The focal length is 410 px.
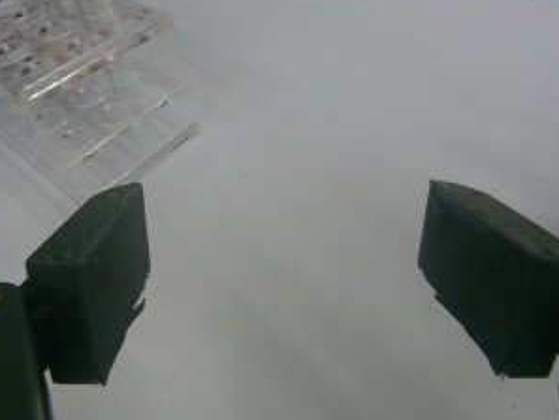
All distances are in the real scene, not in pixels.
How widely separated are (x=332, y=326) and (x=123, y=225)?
0.374 ft

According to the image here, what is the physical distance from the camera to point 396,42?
0.296 m

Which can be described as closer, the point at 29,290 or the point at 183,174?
the point at 29,290

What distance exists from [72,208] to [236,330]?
4.43 inches

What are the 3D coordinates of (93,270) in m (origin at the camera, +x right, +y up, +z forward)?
(-0.033, -0.011, 0.070)

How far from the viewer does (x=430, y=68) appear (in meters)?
0.276

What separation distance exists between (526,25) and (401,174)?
180 mm

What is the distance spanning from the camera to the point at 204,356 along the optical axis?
165 millimetres

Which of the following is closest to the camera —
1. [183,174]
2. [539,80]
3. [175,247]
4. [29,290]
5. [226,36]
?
[29,290]

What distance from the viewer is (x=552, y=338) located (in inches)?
3.01

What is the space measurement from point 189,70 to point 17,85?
134 millimetres

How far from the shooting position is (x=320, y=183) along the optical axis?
219 millimetres

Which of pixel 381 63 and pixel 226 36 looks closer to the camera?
pixel 381 63

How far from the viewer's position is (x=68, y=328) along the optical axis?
0.221ft

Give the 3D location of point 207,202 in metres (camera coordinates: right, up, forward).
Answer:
(-0.038, 0.004, 0.213)

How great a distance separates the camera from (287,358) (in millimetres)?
165

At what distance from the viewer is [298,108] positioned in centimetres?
25.5

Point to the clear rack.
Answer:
[63, 72]
